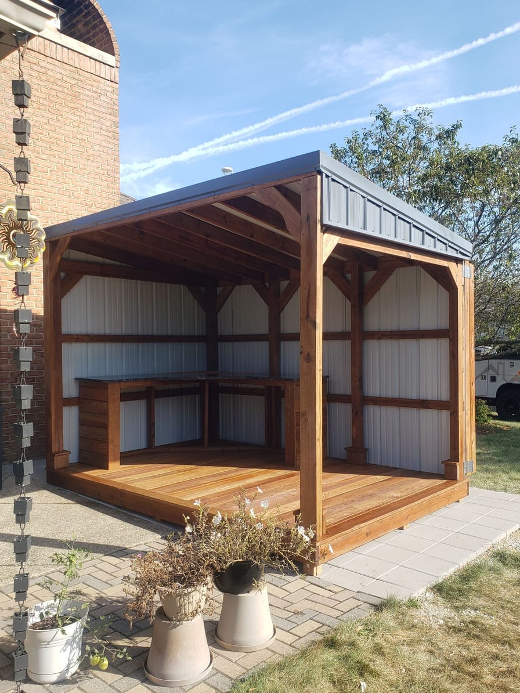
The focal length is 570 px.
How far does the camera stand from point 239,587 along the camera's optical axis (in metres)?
2.89

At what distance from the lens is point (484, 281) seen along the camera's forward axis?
413 inches

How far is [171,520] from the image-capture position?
496 centimetres

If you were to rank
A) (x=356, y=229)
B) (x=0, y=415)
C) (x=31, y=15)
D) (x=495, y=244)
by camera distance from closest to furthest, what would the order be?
1. (x=31, y=15)
2. (x=356, y=229)
3. (x=0, y=415)
4. (x=495, y=244)

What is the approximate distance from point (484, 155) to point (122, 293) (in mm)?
6576

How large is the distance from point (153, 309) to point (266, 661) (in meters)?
5.74

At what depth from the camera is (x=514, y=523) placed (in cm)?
517

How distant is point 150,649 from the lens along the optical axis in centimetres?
274

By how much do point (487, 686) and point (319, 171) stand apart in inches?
120

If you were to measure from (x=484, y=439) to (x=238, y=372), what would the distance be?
4.64 meters

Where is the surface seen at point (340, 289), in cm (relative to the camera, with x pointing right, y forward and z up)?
(100, 701, 71)

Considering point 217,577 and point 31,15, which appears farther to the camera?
point 217,577

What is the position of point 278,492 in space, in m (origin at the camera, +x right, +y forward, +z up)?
(0.17, 5.42, -1.40)

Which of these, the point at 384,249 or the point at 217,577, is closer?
the point at 217,577

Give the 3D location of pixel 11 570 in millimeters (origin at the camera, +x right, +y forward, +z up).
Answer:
(-1773, 4006, -1594)

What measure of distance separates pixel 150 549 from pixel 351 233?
113 inches

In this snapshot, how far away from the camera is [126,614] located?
271 centimetres

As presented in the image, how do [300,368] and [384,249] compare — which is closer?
[300,368]

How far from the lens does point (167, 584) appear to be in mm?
2663

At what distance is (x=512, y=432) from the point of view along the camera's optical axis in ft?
34.6

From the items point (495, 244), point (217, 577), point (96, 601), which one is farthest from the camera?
point (495, 244)

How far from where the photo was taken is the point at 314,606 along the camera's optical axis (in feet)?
11.3

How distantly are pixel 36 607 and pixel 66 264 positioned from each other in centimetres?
475
